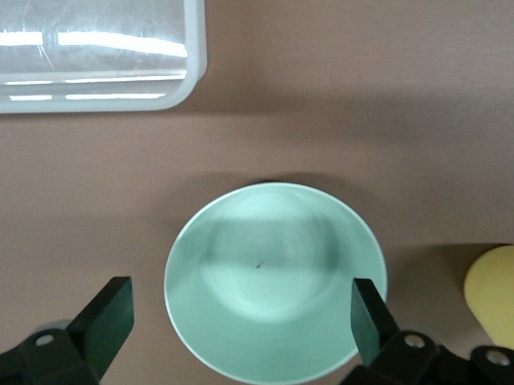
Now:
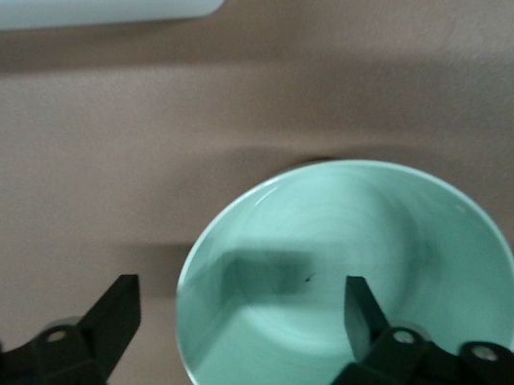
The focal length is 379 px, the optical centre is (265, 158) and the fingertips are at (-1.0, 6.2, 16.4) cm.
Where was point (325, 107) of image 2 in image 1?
[270, 145]
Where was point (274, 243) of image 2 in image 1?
[234, 237]
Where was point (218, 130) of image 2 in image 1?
[197, 159]
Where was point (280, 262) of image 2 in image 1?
[238, 251]
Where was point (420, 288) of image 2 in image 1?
[337, 272]
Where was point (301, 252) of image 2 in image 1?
[254, 246]
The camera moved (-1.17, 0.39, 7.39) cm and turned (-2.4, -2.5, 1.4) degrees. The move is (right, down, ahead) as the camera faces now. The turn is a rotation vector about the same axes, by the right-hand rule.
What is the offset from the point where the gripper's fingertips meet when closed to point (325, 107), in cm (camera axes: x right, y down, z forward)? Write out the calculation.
In image 1: (270, 145)
Lens distortion: small
With the camera's turn undone = (270, 145) rotated by (2.4, 2.5, -1.4) degrees = (286, 129)
Shift in x = 286 − 325 = -39 px
Pixels from centre = 286 − 265 = 21 px
Depth = (focal length × move right − pixels from centre × move ahead) / shift = (379 × (-1.17) − 21 × 7.39) / (-39) = (-443.43 − 155.19) / (-39) = -598.62 / (-39) = 15.3 cm
Right of the camera = (x − centre x) × depth / focal length = (325 − 265) × 15.3 / 379 = 2.4 cm
Down from the camera = (y − centre y) × depth / focal length = (107 − 158) × 15.3 / 379 = -2.1 cm
Offset = (right, down, depth) − fingertips = (2.4, -2.1, 15.3) − (-1.0, 6.2, 16.4) = (3.4, -8.3, -1.1) cm
Is that point where the fingertips would close? no
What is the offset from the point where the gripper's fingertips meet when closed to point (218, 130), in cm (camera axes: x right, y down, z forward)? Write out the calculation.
In image 1: (197, 159)
Lens distortion: small
With the camera's turn undone = (197, 159) rotated by (2.4, 2.5, -1.4) degrees = (214, 145)
Shift in y = 145 − 130 = 15 px
Pixels from centre = 145 − 158 = -13 px
Depth = (focal length × move down − pixels from centre × move ahead) / shift = (379 × 0.39 − (-13) × 7.39) / 15 = (147.81 − (-96.07)) / 15 = 243.88 / 15 = 16.3 cm
Right of the camera = (x − centre x) × depth / focal length = (218 − 265) × 16.3 / 379 = -2.0 cm
Down from the camera = (y − centre y) × depth / focal length = (130 − 158) × 16.3 / 379 = -1.2 cm
Offset = (right, down, depth) − fingertips = (-2.0, -1.2, 16.3) − (-1.0, 6.2, 16.4) = (-1.0, -7.4, -0.1) cm
Is that point where the fingertips would close? no
